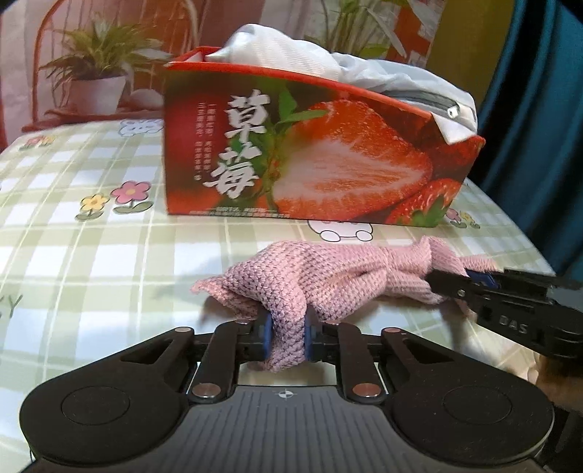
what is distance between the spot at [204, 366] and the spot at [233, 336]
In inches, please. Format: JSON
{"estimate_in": 0.8}
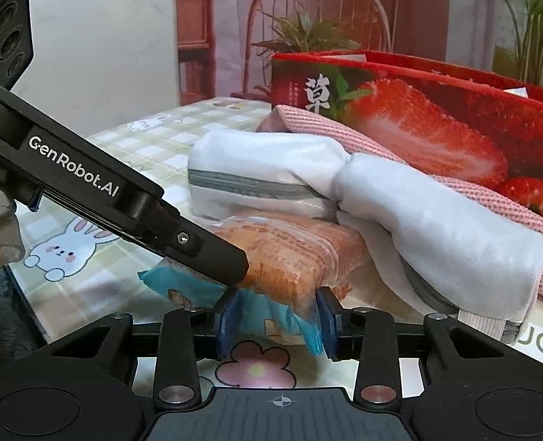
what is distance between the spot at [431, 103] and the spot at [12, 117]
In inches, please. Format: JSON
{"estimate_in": 10.7}
